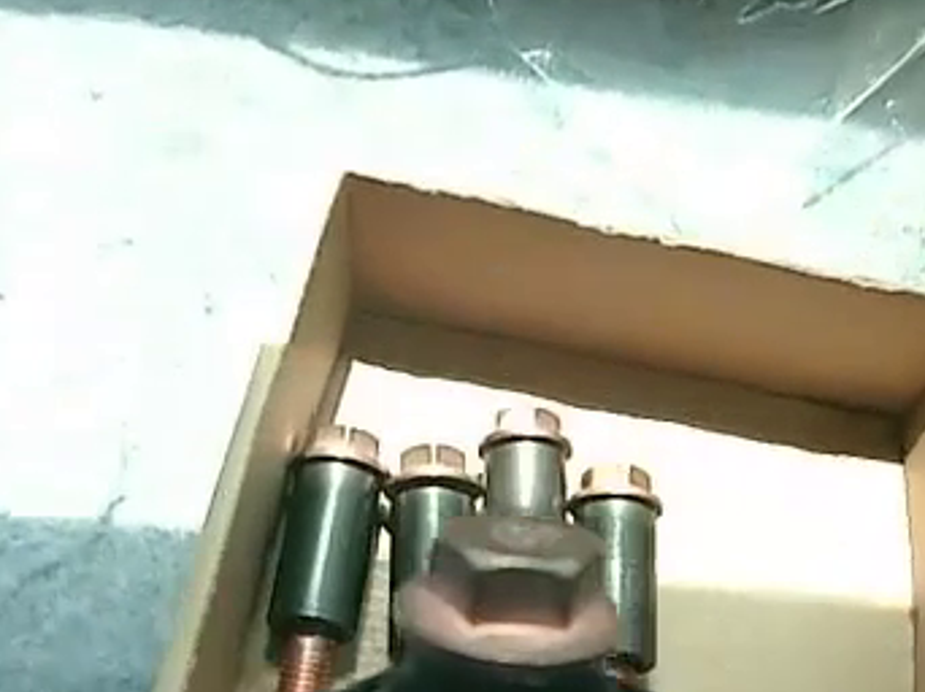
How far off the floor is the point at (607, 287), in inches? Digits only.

1.2

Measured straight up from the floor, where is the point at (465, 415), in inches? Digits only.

0.0

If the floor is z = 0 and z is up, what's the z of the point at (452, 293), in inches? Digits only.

0.6

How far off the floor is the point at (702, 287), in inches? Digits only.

1.5

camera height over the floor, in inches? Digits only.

9.6

